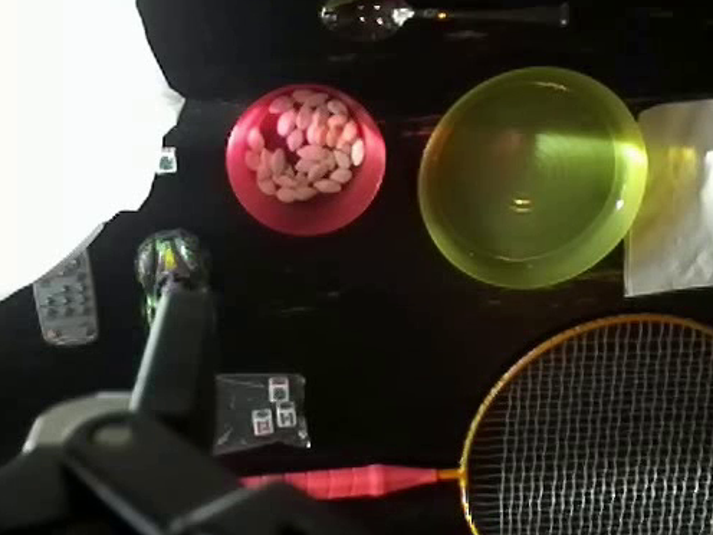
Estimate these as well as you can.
Taking min over x of the image's centre point and the orange-rimmed racket, which would be picked, the centre or the object? Return JSON. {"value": "the centre"}
Starting from the middle of the photo, should the arm slide left or right to avoid the orange-rimmed racket? Return JSON. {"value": "left"}
